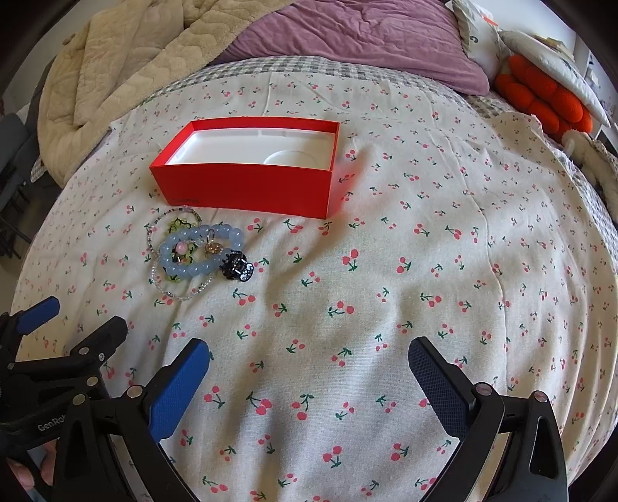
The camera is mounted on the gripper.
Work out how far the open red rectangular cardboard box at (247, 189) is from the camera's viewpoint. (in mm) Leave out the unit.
196
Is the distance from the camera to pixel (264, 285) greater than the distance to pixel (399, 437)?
Yes
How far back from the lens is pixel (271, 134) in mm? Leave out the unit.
224
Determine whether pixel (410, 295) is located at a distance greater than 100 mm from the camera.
Yes
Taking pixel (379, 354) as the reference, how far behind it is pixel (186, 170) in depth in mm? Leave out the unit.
24
